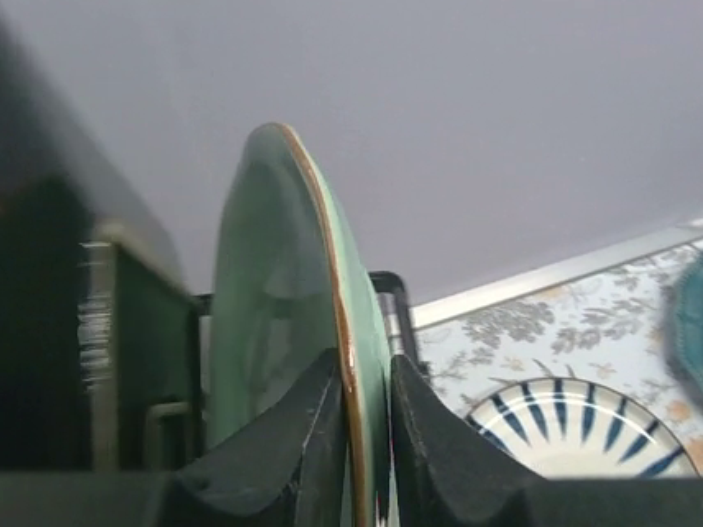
<question>closer to camera: the spot at pixel column 275, row 426 or the spot at pixel column 628, row 325?</question>
<answer>spot at pixel column 275, row 426</answer>
<question>Which object, the spot at pixel column 53, row 20 or the spot at pixel column 309, row 439, has more distance to the camera?</question>
<answer>spot at pixel column 53, row 20</answer>
<question>Let me check the distance from the spot at pixel column 53, row 20 to the spot at pixel column 505, row 23. [inches] Just the number.</question>
<answer>9.2</answer>
<question>Could you estimate how far the spot at pixel column 373, row 176 is from the camera? [inches] Just the number.</question>
<answer>17.2</answer>
<question>Which one's further back, the spot at pixel column 138, row 69 or the spot at pixel column 505, row 23?</question>
<answer>spot at pixel column 505, row 23</answer>
<question>Determine the distance from the spot at pixel column 275, row 426 to the spot at pixel column 309, row 439. [inches] Just the number.</question>
<answer>0.3</answer>
